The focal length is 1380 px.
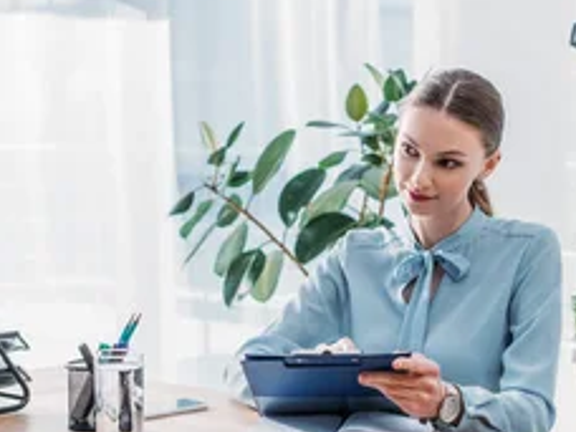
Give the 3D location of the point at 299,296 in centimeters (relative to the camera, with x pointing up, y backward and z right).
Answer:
(-14, -241, 2)

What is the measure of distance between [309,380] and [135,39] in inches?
87.7

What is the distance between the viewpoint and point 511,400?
6.54 feet

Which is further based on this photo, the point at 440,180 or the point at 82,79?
the point at 82,79

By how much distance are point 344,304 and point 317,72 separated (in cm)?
218

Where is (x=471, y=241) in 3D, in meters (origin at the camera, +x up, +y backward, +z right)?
(-0.04, -2.29, 0.30)

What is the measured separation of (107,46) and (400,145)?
1.74 metres

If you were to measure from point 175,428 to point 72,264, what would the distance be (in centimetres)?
187

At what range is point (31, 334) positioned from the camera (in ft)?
12.3

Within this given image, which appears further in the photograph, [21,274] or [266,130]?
[266,130]

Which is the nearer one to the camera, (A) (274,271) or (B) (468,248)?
(B) (468,248)

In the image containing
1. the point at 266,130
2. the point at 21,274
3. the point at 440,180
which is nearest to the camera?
the point at 440,180

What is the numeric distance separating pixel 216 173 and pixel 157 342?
531 mm

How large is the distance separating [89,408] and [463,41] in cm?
282

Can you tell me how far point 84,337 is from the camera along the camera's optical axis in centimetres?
387

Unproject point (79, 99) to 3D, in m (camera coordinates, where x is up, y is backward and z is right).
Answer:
(0.31, -3.83, -0.57)

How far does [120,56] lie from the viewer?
12.8ft

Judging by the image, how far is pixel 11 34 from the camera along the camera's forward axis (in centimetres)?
366

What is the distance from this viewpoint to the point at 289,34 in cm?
441

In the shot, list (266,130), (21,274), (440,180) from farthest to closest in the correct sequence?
1. (266,130)
2. (21,274)
3. (440,180)

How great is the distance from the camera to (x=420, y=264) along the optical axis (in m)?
2.29

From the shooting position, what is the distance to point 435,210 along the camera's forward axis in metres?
2.29

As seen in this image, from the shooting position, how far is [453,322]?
7.34ft
